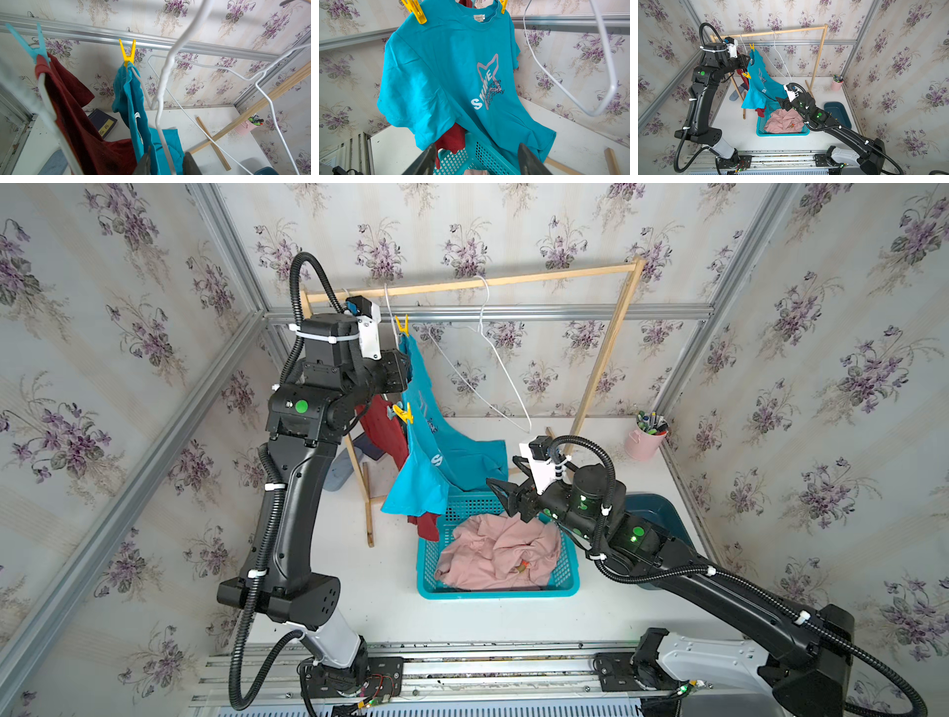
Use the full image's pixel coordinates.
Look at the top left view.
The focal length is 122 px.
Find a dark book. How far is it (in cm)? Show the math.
Position in the image: (103, 123)
Edge pixels: (91, 112), (111, 130)
Span in the image = √((111 - 91)² + (130 - 112)²) = 27 px
Physical span ≈ 12.9 cm
Depth = focal length × physical span / span in the image = 122 × 12.9 / 27 = 58.3 cm
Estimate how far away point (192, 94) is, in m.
0.731
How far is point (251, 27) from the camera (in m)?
0.496
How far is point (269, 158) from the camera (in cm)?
74.2
